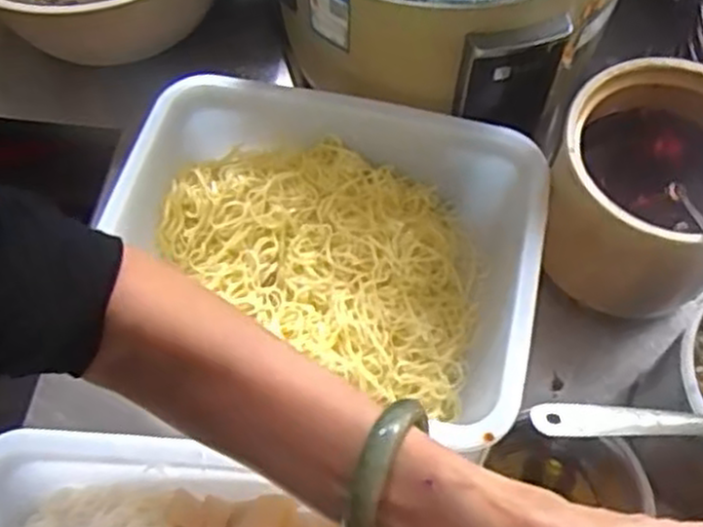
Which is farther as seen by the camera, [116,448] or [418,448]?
[116,448]

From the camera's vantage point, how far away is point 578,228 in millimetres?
628

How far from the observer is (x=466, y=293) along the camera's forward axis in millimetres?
676

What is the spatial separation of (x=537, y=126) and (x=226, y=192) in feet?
0.911

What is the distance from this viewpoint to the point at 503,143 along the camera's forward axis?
61.6 centimetres

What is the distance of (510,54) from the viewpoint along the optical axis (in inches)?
22.45

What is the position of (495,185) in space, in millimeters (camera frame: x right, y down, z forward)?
(123, -68, 649)

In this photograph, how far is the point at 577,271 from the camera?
66.5 centimetres

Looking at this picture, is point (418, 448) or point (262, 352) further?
point (262, 352)

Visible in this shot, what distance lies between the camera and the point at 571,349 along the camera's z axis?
0.696 meters

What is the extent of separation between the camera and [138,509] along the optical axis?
0.574 metres

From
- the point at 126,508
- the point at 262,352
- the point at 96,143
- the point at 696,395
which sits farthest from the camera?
the point at 96,143

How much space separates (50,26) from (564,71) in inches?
18.72

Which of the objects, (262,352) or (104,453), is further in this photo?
(104,453)

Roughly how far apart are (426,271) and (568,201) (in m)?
0.132

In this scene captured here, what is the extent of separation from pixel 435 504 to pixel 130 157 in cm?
41.1

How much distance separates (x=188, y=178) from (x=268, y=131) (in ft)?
0.273

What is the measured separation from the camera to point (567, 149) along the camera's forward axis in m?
0.574

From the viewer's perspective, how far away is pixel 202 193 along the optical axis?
0.659m

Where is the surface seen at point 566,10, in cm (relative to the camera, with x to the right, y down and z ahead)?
(16.8, -19.9, 58.5)

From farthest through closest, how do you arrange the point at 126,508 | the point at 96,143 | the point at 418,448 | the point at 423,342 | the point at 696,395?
the point at 96,143
the point at 423,342
the point at 126,508
the point at 696,395
the point at 418,448

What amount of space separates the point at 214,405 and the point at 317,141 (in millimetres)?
373

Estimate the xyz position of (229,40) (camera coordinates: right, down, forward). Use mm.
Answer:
(-131, -240, 793)
